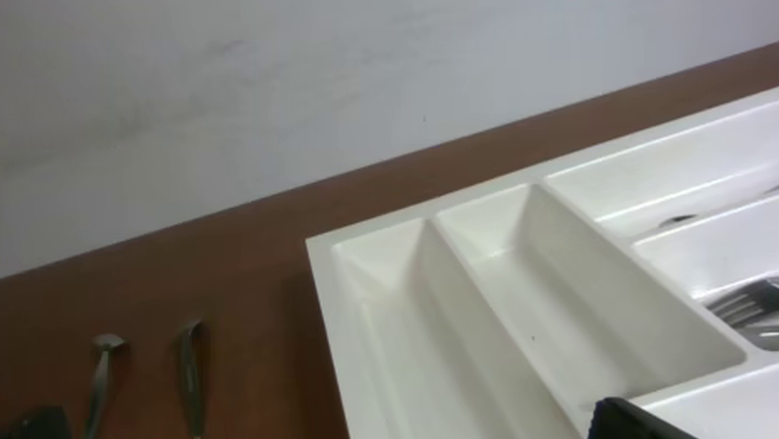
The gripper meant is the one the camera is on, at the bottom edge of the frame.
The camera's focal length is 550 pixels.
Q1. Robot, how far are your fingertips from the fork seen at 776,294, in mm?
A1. 315 mm

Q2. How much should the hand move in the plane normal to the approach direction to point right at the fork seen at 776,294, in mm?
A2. right: 242 mm and down: 86 mm

